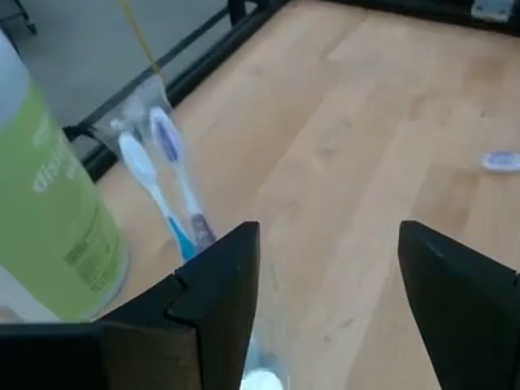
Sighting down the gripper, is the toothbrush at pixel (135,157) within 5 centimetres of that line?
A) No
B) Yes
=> A
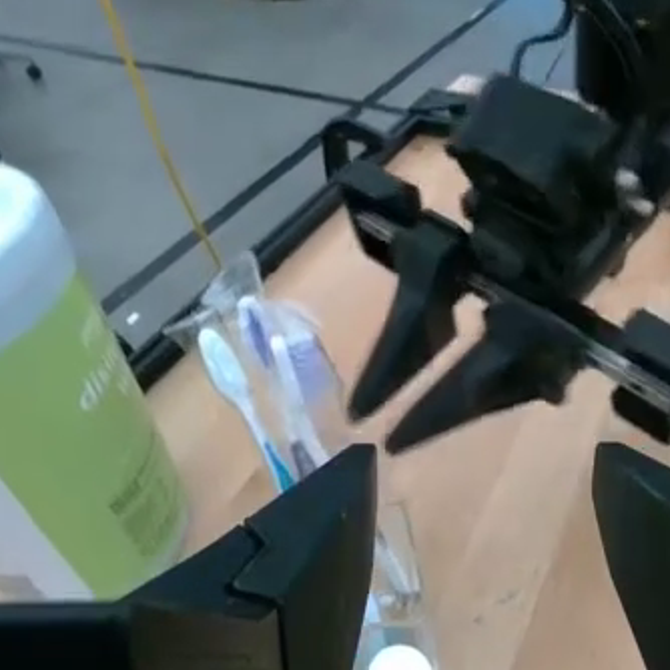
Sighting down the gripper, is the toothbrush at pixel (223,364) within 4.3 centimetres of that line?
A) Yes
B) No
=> B
